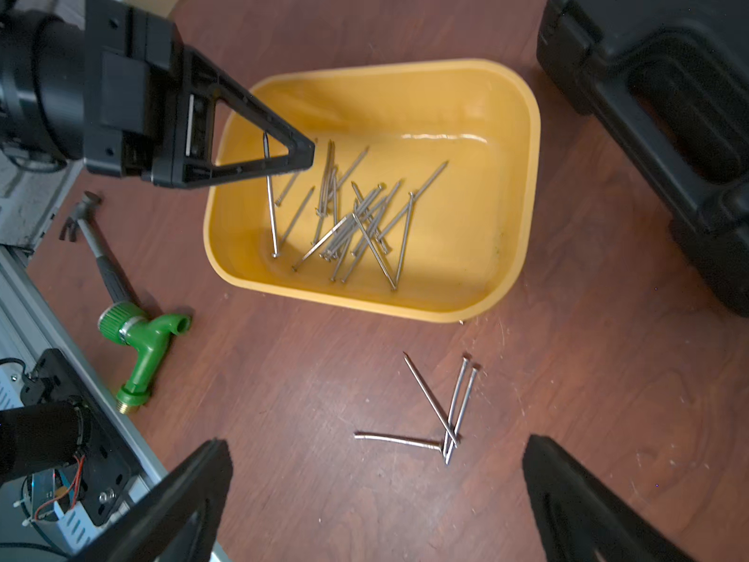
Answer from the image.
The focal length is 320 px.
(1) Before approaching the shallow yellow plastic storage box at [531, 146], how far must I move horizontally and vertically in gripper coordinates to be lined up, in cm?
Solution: It's 9.3 centimetres right and 6.8 centimetres up in the gripper's frame.
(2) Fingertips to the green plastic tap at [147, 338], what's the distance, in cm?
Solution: It measures 32.8 centimetres.
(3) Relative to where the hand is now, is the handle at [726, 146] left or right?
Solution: From what I can see, right.
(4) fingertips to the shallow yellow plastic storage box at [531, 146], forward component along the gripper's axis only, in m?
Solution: Approximately 0.149 metres.
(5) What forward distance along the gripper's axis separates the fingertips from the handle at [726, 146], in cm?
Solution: About 13.6 centimetres along the axis.
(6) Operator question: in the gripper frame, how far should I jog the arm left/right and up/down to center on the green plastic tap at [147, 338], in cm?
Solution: To line the gripper up with the green plastic tap at [147, 338] in its own frame, it should move 23.7 centimetres left and 10.8 centimetres down.
